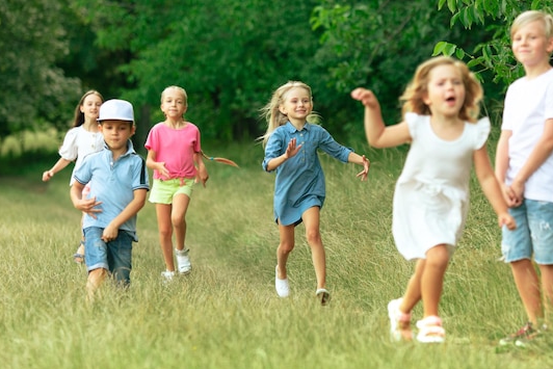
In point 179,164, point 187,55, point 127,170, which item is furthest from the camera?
point 187,55

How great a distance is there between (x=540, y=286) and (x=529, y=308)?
31 cm

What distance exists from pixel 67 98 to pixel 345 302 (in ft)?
134

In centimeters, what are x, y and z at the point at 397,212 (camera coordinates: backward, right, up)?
(-1039, 70, -16)

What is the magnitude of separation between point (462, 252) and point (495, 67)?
2.67 metres

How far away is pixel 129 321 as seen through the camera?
10.2 meters

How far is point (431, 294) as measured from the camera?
10.0 meters

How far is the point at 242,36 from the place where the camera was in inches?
1632

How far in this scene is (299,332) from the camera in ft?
32.8

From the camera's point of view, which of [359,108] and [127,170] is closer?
[127,170]

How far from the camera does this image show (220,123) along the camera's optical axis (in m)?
54.1

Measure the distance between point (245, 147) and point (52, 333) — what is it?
35.7 m

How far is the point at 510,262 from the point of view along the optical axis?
426 inches

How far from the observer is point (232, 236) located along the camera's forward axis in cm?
2411

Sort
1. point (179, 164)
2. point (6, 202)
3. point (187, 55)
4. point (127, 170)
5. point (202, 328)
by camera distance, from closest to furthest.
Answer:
point (202, 328), point (127, 170), point (179, 164), point (6, 202), point (187, 55)

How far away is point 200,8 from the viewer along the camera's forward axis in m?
41.9

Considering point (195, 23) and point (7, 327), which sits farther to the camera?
point (195, 23)

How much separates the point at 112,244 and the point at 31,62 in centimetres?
3844

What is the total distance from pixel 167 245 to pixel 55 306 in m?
6.41

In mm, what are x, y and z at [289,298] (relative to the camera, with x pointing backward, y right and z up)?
(-12857, 93, -816)

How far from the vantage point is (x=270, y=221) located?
23.0 metres

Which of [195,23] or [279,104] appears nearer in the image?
[279,104]

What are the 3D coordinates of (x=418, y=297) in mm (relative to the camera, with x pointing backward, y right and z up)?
(-10487, 826, -660)
